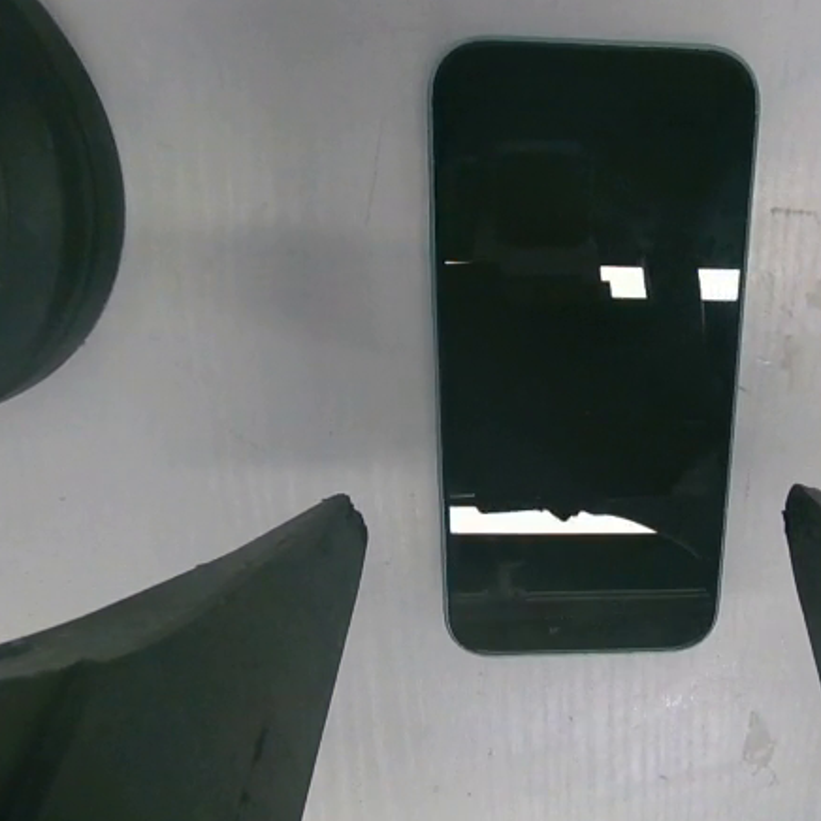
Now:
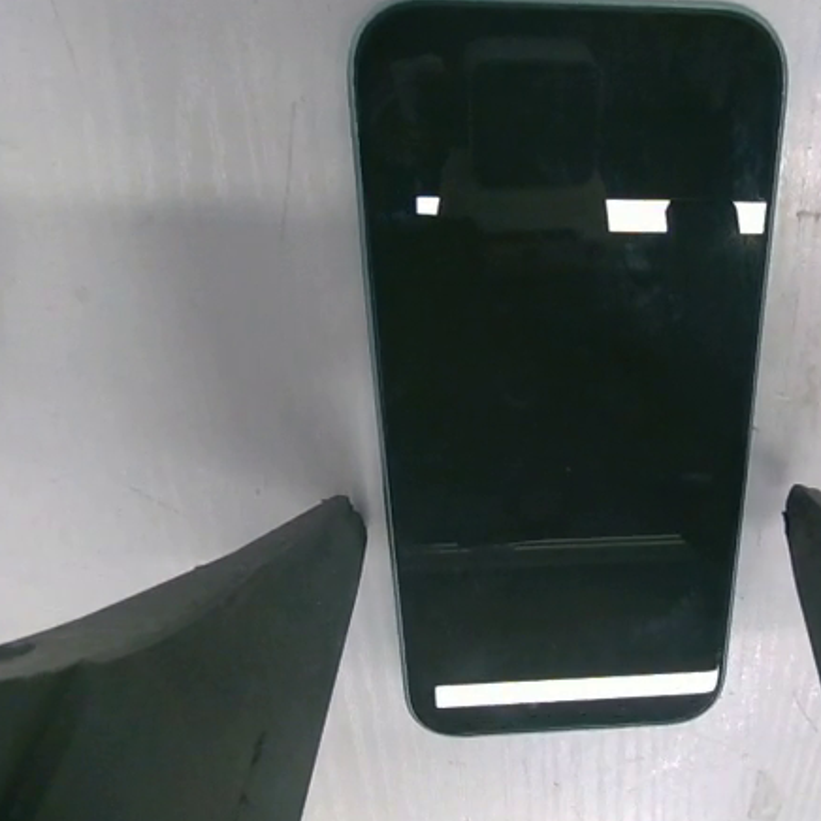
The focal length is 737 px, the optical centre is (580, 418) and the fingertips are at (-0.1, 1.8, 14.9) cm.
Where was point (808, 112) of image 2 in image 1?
[778, 129]
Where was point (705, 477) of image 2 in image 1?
[699, 423]
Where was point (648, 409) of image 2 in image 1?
[652, 365]
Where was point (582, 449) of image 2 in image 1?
[598, 397]
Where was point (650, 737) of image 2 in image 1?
[654, 673]
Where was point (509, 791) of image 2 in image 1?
[528, 724]
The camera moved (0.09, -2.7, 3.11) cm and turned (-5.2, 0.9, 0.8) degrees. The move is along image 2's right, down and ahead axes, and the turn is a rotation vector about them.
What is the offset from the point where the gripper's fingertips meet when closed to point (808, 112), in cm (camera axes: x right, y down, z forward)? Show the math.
Match in image 1: (778, 129)
Lens distortion: small
Without the rotation = (778, 129) rotated by (5.2, -0.9, -0.8) degrees = (769, 47)
Disparity in y = 47 − 112 = -65 px
Pixels from centre = 47 − 418 = -371 px
Depth = (focal length × move down − pixels from centre × move ahead) ÷ disparity = (737 × (-2.7) − (-371) × 3.11) ÷ (-65) = (-1989.9 − (-1153.81)) ÷ (-65) = -836.09 ÷ (-65) = 12.9 cm
Right of the camera = (x − centre x) × depth ÷ focal length = (808 − 580) × 12.9 ÷ 737 = 4.0 cm
Down from the camera = (y − centre y) × depth ÷ focal length = (112 − 418) × 12.9 ÷ 737 = -5.4 cm
From the fingertips = (right, down, depth) − fingertips = (4.0, -5.4, 12.9) − (-0.1, 1.8, 14.9) = (4.1, -7.2, -2.0) cm
Would the fingertips close on that exact spot? no
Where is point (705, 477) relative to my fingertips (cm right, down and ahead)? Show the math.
Match in image 1: (699, 423)
Lens distortion: small
Without the rotation = (699, 423) rotated by (5.2, -0.9, -0.8) degrees = (687, 354)
Disparity in y = 354 − 477 = -123 px
Pixels from centre = 354 − 418 = -64 px
Depth = (focal length × move down − pixels from centre × move ahead) ÷ disparity = (737 × (-2.7) − (-64) × 3.11) ÷ (-123) = (-1989.9 − (-199.04)) ÷ (-123) = -1790.86 ÷ (-123) = 14.6 cm
Right of the camera = (x − centre x) × depth ÷ focal length = (705 − 580) × 14.6 ÷ 737 = 2.5 cm
Down from the camera = (y − centre y) × depth ÷ focal length = (477 − 418) × 14.6 ÷ 737 = 1.2 cm
From the fingertips = (right, down, depth) − fingertips = (2.5, 1.2, 14.6) − (-0.1, 1.8, 14.9) = (2.6, -0.6, -0.3) cm
Would the fingertips close on that exact spot? maybe
